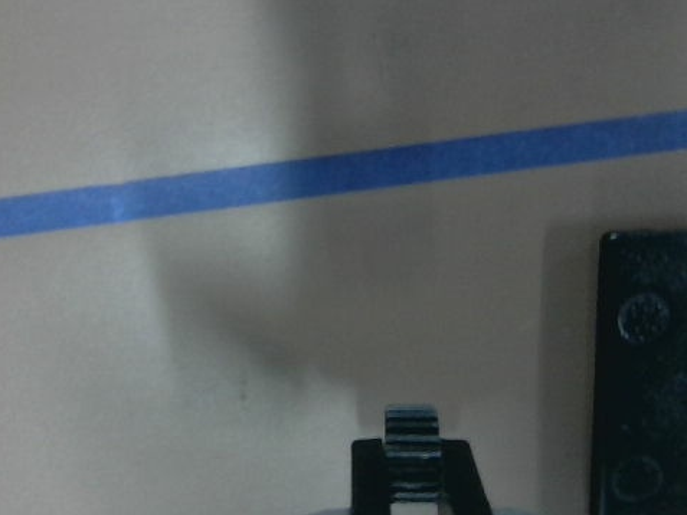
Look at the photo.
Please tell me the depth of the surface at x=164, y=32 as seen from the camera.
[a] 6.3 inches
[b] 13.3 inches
[a]
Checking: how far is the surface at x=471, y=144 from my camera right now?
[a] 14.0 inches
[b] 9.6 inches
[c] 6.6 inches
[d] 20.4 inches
[c]
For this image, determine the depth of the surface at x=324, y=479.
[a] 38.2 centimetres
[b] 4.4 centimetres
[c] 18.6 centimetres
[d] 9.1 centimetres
[c]
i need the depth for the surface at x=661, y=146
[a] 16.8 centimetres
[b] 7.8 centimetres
[a]
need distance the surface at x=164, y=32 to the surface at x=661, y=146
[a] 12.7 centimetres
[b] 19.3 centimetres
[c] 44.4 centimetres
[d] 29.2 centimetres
[a]
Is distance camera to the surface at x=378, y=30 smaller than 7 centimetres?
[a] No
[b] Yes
[a]
